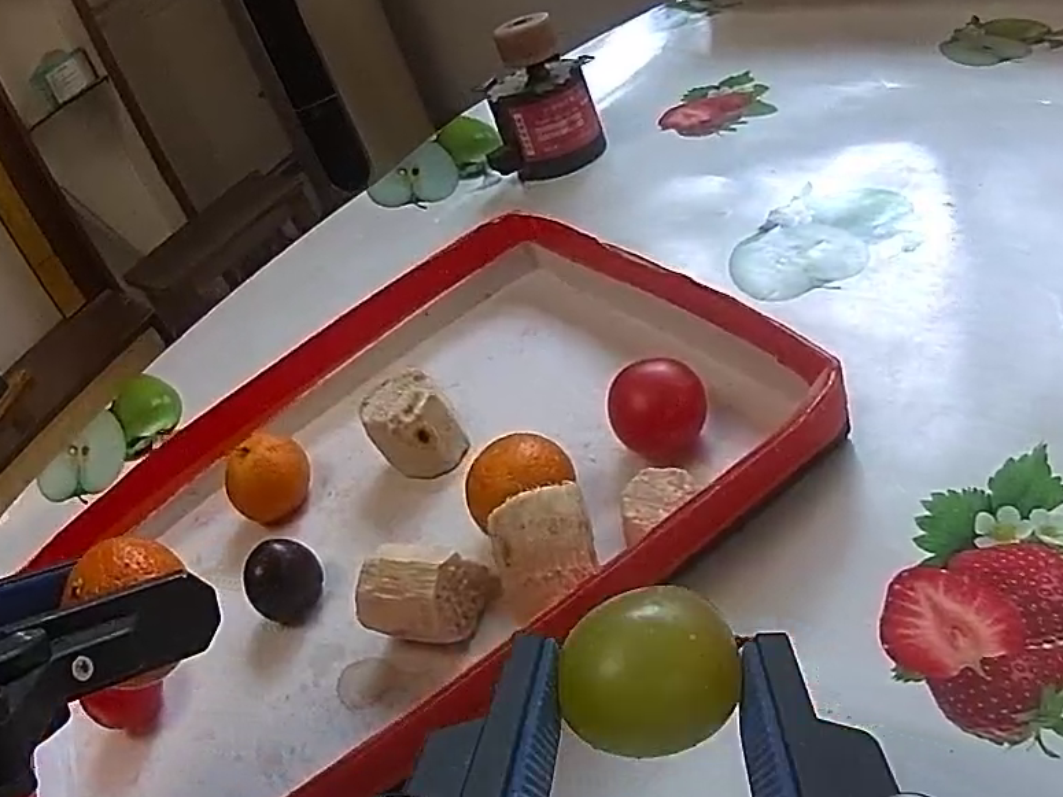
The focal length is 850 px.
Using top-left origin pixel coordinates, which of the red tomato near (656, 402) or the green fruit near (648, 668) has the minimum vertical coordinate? The red tomato.
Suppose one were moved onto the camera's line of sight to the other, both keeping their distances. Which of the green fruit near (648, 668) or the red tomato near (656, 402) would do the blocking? The green fruit.
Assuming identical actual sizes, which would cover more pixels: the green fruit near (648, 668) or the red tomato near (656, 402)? The green fruit.
